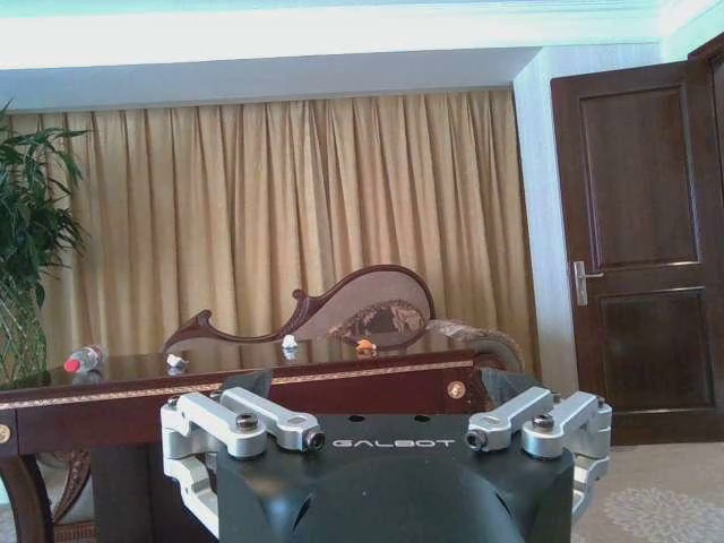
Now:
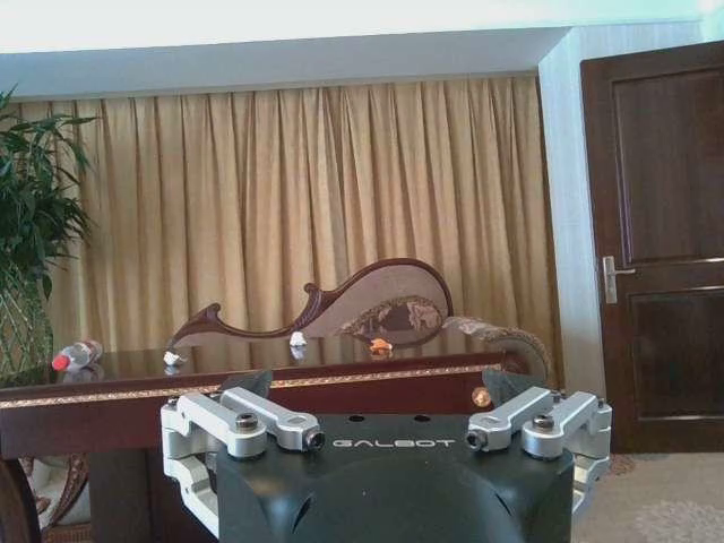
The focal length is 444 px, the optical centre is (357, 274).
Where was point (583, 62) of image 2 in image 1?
[553, 80]
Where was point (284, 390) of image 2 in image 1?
[277, 387]
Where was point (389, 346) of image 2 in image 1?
[374, 346]
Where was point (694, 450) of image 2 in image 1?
[659, 442]
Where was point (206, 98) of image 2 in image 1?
[195, 111]
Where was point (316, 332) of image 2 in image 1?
[305, 335]
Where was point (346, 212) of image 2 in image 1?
[332, 220]
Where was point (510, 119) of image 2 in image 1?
[488, 131]
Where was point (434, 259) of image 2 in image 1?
[417, 265]
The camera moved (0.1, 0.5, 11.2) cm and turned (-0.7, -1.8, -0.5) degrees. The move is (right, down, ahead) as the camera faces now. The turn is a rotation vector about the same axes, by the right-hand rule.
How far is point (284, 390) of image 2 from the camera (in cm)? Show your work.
In image 1: (277, 387)
Lens distortion: small
Without the rotation = (277, 387) rotated by (0.7, 1.8, 0.5) degrees = (291, 380)
Shift in y = 380 - 390 = -10 px
Pixels from centre = 380 - 274 = 106 px
Depth = (focal length * move down - pixels from centre * move ahead) / shift = (444 * 0.5 - 106 * 11.2) / (-10) = (222 - 1187.2) / (-10) = -965.2 / (-10) = 96.5 cm
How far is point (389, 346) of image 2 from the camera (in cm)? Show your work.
In image 1: (374, 346)
Lens distortion: small
Without the rotation = (374, 346) rotated by (0.7, 1.8, 0.5) degrees = (387, 341)
Shift in y = 341 - 346 = -5 px, too small to triangulate
Depth by eye ~ 105.7 cm
